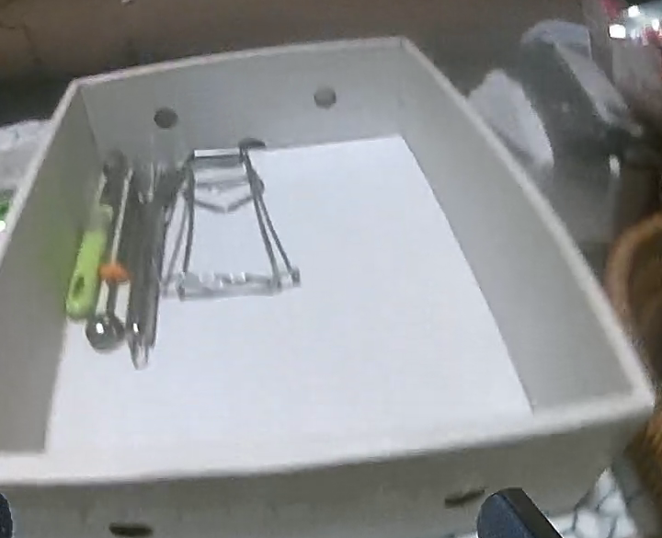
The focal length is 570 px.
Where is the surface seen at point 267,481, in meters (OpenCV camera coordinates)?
(-0.022, 0.077, 0.196)

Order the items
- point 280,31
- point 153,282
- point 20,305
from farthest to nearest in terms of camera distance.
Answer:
point 280,31
point 153,282
point 20,305

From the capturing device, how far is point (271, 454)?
19.4 cm

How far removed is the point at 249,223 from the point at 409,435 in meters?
0.289

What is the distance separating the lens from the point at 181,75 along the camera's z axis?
0.473 m

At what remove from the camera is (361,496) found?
217 mm

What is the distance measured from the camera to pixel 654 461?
242 mm

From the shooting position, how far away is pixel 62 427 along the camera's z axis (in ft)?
1.001

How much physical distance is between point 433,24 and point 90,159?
830mm

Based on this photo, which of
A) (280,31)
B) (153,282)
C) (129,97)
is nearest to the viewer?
(153,282)

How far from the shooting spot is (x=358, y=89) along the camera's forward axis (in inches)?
20.16

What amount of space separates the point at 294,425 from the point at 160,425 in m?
0.079

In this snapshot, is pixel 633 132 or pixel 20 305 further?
pixel 633 132

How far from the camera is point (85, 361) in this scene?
34.3 cm

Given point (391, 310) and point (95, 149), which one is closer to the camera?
point (391, 310)

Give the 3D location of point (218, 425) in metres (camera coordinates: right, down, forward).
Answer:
(-0.064, 0.090, 0.314)

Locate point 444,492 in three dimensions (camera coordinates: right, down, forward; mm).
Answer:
(51, 94, 228)

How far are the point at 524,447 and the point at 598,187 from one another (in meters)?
0.272

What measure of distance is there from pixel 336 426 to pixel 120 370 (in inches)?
5.57

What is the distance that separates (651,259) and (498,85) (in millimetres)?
198

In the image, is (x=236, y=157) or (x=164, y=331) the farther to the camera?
(x=236, y=157)

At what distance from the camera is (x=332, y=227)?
450mm

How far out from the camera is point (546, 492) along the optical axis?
0.822ft
